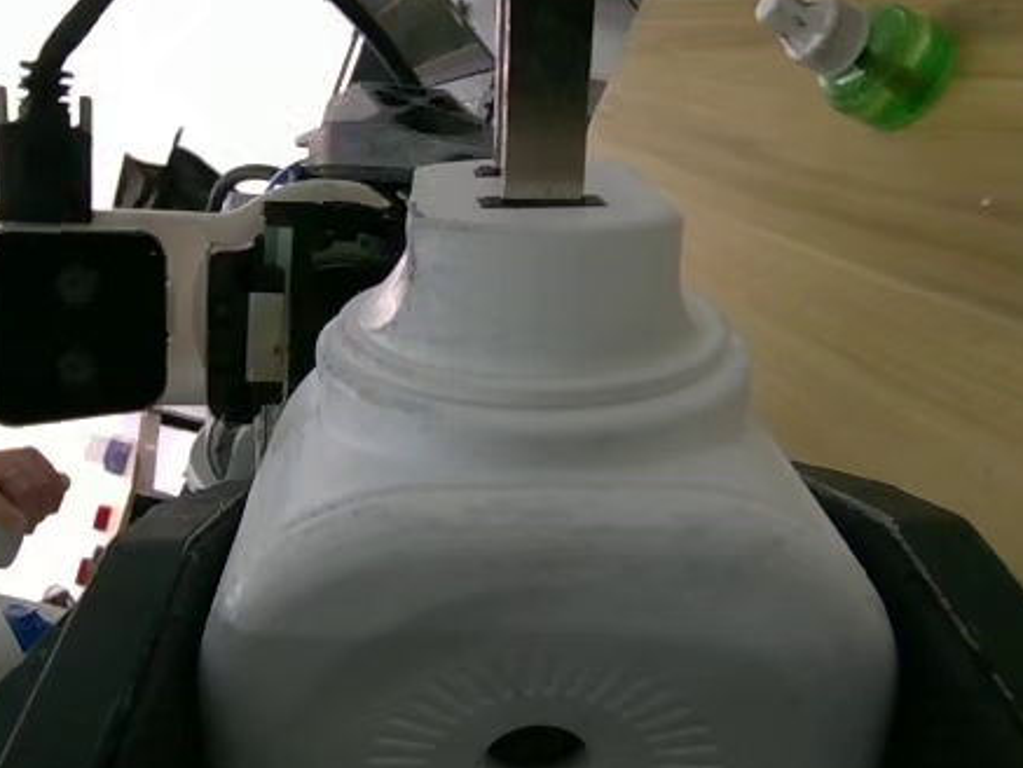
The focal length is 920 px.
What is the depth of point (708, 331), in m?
0.076
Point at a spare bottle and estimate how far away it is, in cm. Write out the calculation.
Position in the image: (857, 55)
Edges: (760, 3), (942, 94)
Apparent size = √((942 − 760)² + (94 − 3)²) = 203 px
Real size ≈ 8.2 cm
Distance from the camera = focal length × real size ÷ apparent size = 920 × 8.2 ÷ 203 = 37.2 cm
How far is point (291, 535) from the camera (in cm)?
6.7
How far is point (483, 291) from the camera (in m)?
0.068
